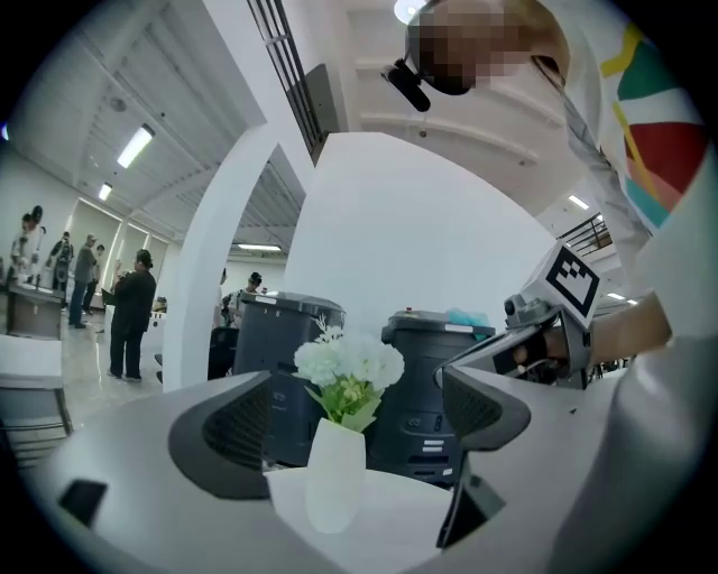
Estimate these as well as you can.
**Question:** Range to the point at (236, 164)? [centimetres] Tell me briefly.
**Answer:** 87 cm, roughly.

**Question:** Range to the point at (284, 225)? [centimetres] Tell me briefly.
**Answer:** 329 cm, roughly.

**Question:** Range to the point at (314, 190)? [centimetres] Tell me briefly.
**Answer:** 192 cm, roughly.

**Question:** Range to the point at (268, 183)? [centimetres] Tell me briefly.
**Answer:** 202 cm, roughly.

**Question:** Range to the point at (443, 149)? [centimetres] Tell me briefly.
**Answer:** 420 cm, roughly.

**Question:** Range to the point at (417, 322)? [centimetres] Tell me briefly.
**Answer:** 72 cm, roughly.

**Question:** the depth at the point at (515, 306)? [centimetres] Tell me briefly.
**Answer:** Its depth is about 16 cm.

